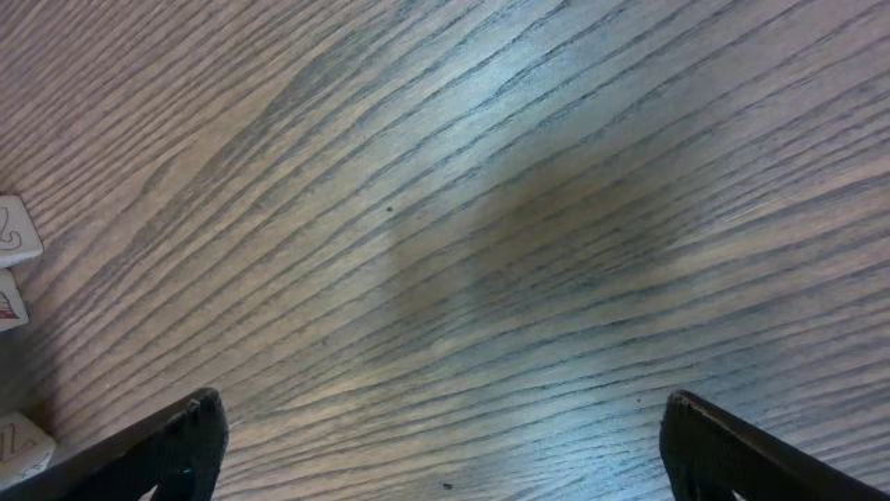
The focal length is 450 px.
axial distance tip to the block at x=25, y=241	0.121 m
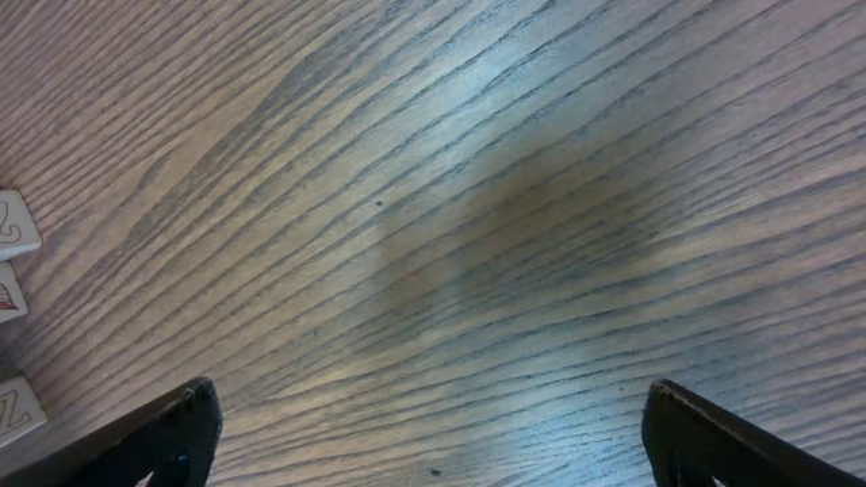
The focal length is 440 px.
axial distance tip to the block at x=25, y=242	0.119 m
